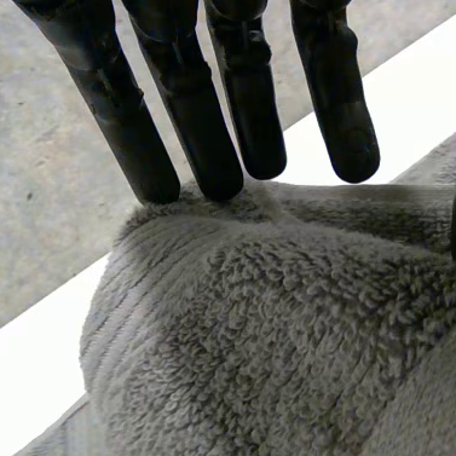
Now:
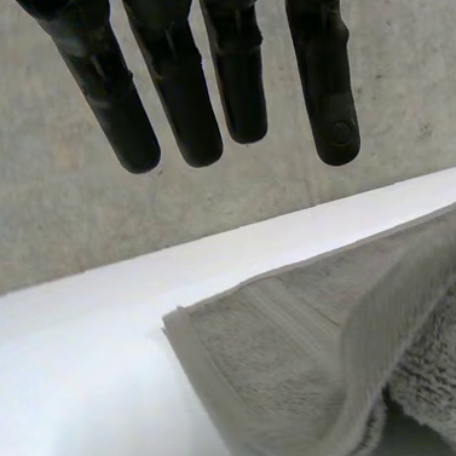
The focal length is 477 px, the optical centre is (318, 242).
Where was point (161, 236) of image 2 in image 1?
[64, 265]
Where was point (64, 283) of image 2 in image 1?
out of view
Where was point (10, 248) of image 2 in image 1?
out of view
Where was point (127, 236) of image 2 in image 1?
[24, 279]
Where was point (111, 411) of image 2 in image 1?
out of view
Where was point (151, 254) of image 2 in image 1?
[60, 289]
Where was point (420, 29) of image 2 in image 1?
out of view
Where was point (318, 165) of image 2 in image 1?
hidden
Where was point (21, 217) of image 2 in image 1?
out of view
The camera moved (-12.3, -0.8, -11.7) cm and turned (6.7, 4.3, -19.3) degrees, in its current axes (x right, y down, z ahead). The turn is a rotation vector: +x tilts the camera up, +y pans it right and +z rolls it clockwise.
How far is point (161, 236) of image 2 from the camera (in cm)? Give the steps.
Match in image 1: (64, 265)
Lens distortion: small
Corrected for the turn = (64, 265) rotated by (-6.7, -4.3, 19.3) degrees = (14, 227)
Disparity in x = 14 − 161 = -147 px
Pixels from centre = 14 − 318 = -304 px
Depth = (focal length × move right − pixels from centre × move ahead) ÷ disparity = (477 × (-12.3) − (-304) × (-11.7)) ÷ (-147) = (-5867.1 − 3556.8) ÷ (-147) = -9423.9 ÷ (-147) = 64.1 cm
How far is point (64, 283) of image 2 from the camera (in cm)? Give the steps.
Match in image 1: out of view, so can't triangulate
Depth by eye ≈ 57.2 cm
